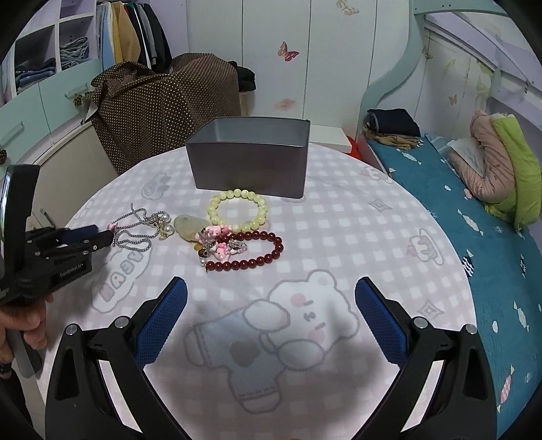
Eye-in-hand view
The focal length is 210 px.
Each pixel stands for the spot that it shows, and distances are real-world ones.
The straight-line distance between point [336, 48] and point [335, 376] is 142.0 centimeters.
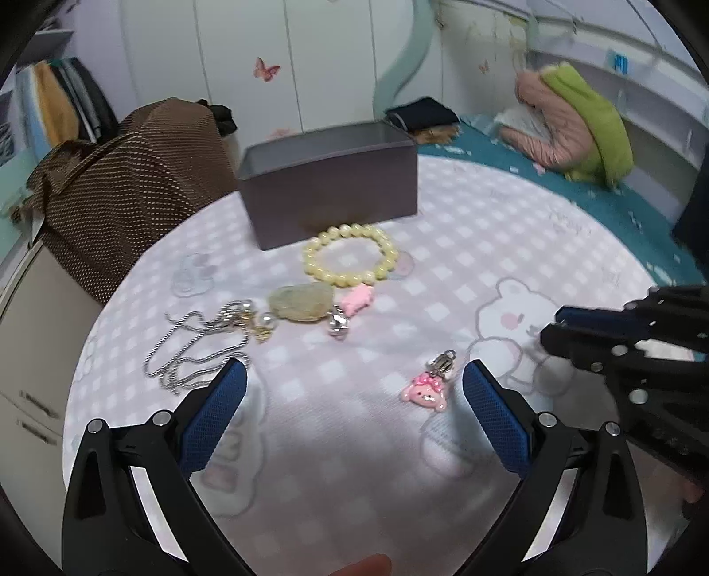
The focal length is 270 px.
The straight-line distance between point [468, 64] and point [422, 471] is 177.0 centimeters.
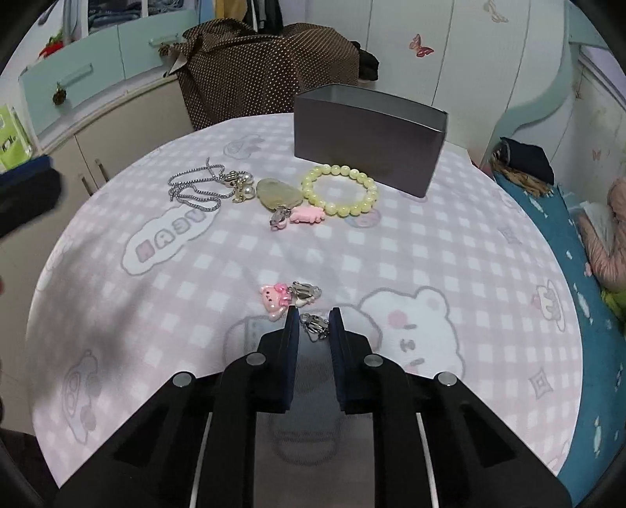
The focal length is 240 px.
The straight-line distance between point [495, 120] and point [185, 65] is 144.9 centimeters.
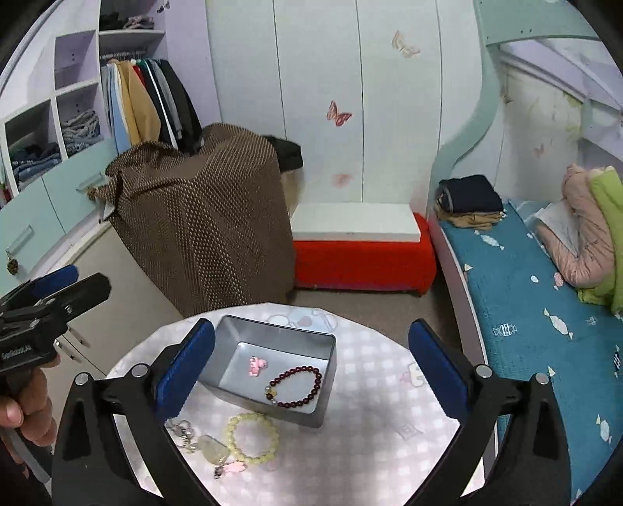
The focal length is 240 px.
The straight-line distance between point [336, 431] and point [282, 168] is 101.6 centimeters.
